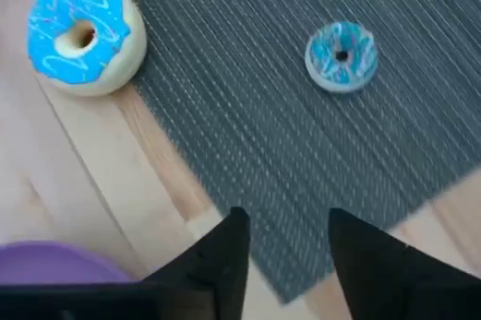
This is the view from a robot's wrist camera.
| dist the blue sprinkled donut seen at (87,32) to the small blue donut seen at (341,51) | 177 millimeters |
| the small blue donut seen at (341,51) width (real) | 48 millimeters |
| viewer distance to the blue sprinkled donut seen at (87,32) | 209 millimeters |
